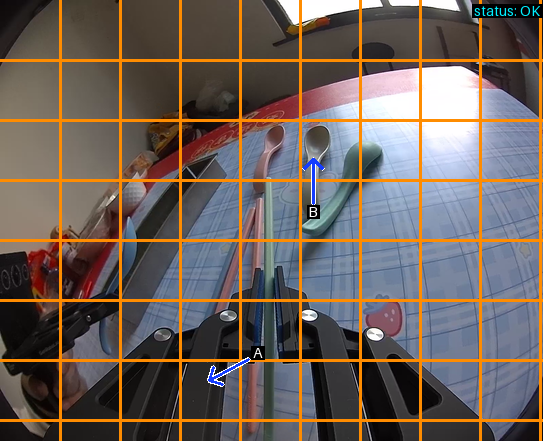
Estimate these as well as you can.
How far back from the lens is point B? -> Around 220 mm.
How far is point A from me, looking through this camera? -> Approximately 46 mm.
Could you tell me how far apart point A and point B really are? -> 220 mm or so.
